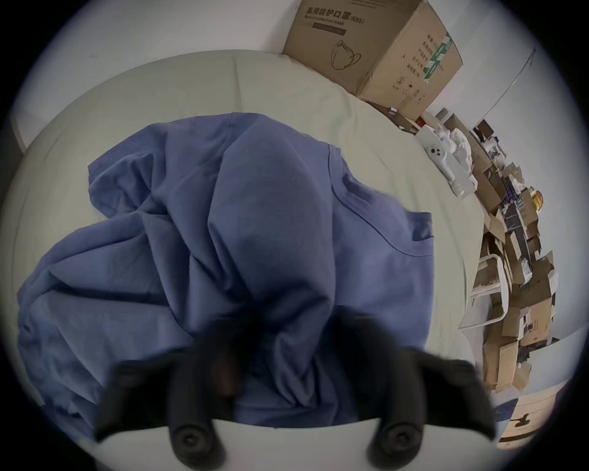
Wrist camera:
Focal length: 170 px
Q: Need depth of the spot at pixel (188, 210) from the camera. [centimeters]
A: 11 cm
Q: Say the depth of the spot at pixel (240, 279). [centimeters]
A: 10 cm
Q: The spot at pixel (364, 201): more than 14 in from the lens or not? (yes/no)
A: no
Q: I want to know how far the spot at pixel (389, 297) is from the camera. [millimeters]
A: 145 mm
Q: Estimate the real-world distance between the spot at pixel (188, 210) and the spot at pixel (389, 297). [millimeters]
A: 188 mm
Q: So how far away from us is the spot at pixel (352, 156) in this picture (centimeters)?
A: 23 cm
